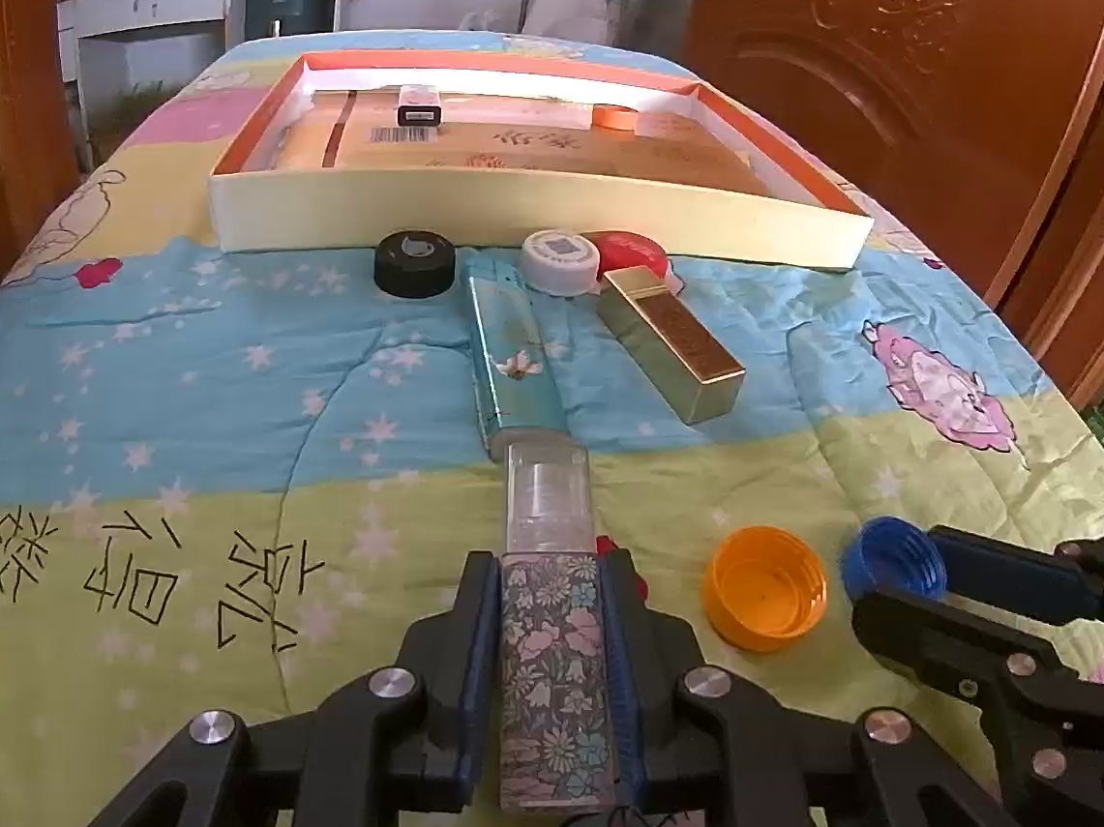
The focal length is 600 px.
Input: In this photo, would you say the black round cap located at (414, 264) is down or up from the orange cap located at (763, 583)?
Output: Up.
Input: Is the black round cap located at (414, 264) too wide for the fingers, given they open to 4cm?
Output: No.
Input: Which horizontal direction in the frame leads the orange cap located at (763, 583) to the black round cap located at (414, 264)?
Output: Left.
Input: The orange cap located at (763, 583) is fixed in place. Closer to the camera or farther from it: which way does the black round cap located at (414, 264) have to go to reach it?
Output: Closer.
